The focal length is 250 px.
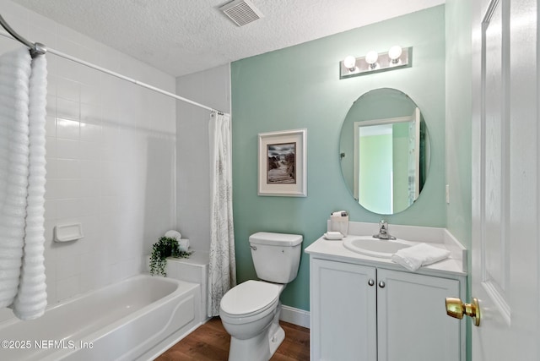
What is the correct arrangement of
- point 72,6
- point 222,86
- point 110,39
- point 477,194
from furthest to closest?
point 222,86, point 110,39, point 72,6, point 477,194

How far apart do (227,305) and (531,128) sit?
169 cm

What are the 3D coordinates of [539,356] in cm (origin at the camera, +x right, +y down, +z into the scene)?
(34, 22, 31)

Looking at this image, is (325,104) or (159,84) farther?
(159,84)

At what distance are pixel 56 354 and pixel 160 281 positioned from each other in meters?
1.00

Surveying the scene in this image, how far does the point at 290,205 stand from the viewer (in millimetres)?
2219

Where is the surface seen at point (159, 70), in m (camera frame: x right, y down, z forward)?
(-1.19, -1.19, 2.69)

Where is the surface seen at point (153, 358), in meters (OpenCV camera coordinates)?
(-0.84, 1.29, 1.79)

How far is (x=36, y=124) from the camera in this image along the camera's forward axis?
756 millimetres

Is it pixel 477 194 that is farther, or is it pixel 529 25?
pixel 477 194

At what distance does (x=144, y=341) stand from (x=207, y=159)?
166cm

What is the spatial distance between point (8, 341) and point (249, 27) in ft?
8.83

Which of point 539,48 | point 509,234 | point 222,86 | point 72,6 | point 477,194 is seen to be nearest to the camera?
point 539,48

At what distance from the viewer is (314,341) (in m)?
1.55

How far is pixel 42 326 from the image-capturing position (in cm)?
171

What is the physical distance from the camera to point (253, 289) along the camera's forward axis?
1834 millimetres

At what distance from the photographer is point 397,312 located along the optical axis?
4.39 ft

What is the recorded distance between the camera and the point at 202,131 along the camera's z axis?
8.81 ft

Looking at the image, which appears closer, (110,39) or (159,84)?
(110,39)

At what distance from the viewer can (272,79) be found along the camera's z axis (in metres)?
2.30

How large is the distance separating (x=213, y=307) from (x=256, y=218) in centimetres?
87

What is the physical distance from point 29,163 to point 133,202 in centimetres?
182

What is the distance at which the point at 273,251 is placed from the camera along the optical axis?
203 cm
